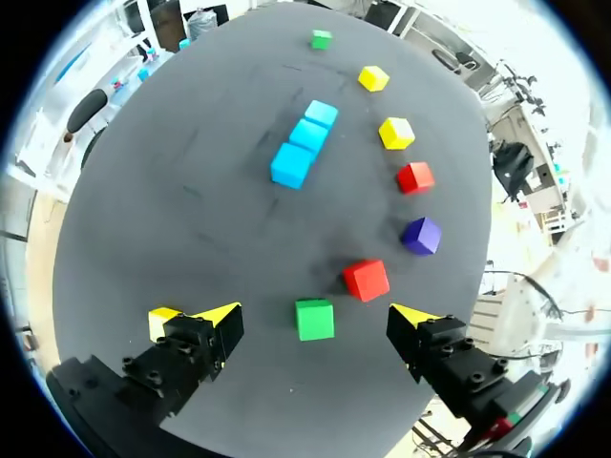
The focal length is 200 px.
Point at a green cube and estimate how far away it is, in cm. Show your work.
Pixel: (315, 312)
Edges: (296, 320), (333, 317)
Span in the image = √((333 − 296)² + (320 − 317)²) = 37 px
True span ≈ 3.0 cm
Distance = focal length × true span / span in the image = 200 × 3.0 / 37 = 16.2 cm
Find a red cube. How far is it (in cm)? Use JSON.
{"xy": [366, 279], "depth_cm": 16.9}
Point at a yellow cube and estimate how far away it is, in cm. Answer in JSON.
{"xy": [397, 135], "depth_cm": 20.3}
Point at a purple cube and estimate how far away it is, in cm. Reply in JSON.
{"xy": [421, 238], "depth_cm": 18.6}
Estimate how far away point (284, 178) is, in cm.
18.2
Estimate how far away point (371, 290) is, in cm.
16.8
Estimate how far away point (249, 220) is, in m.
0.188
